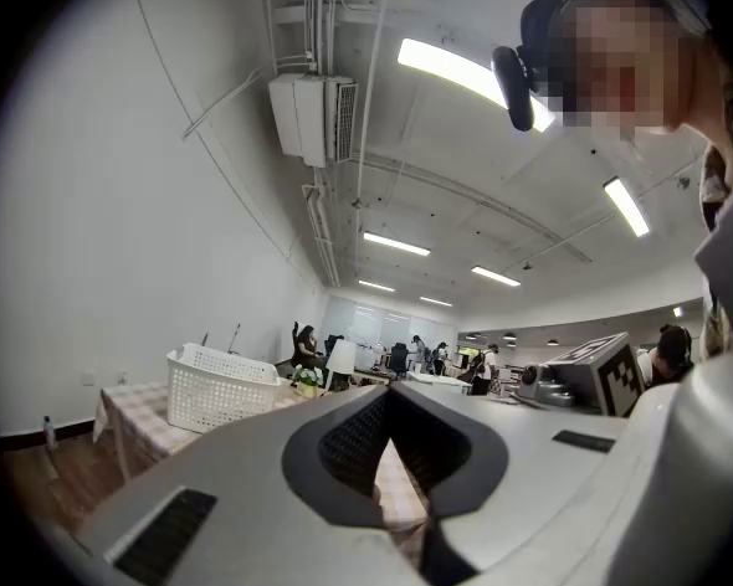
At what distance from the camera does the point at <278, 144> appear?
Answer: I'd say 1.79 m.
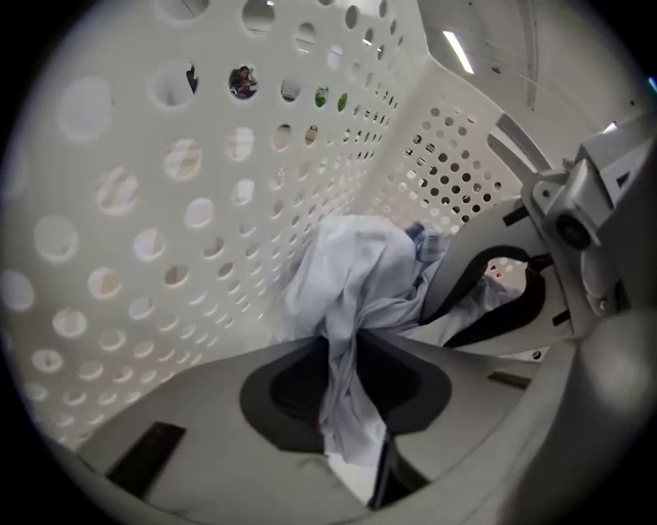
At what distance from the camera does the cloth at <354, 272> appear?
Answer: I'd say 0.11 m.
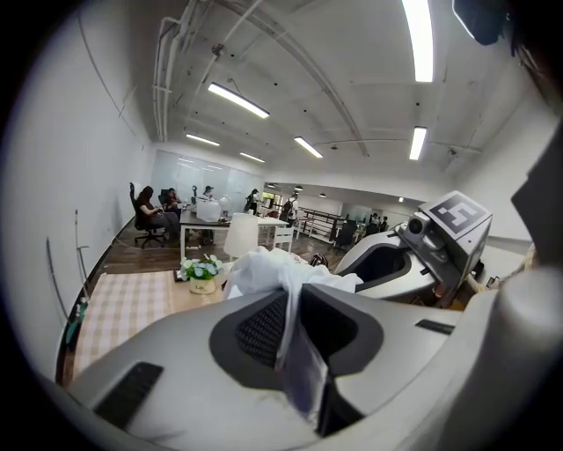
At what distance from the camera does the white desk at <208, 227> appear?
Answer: I'd say 1.61 m.
